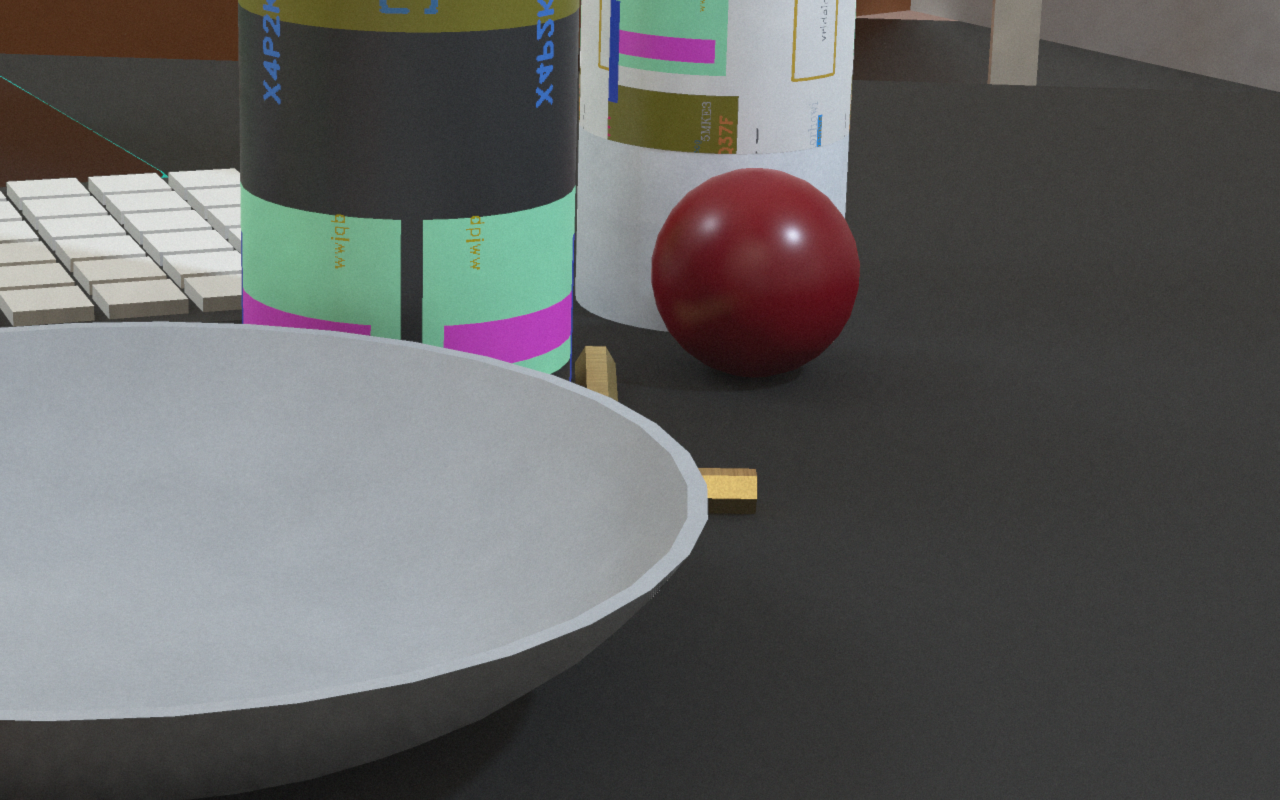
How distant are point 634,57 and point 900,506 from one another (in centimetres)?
13.9

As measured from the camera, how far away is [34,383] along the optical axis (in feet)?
1.690

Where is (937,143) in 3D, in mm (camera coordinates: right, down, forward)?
(84, -72, 838)

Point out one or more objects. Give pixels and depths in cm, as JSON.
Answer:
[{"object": "ball", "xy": [755, 272], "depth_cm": 59.0}]

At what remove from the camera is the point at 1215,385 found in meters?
0.618

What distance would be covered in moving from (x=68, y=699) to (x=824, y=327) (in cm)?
21.2

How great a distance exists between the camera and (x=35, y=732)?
1.181ft

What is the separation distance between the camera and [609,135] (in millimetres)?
642

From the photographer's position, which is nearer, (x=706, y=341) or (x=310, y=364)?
(x=310, y=364)

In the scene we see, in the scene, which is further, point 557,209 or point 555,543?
point 557,209

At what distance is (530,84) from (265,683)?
0.441ft

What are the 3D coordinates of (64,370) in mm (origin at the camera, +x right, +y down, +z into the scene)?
(-100, -5, 518)

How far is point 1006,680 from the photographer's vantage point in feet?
1.516

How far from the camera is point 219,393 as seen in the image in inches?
20.42

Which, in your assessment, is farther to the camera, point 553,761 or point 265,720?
point 553,761

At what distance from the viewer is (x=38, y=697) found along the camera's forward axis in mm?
435

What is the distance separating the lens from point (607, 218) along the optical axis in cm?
64.8

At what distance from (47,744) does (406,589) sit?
122mm
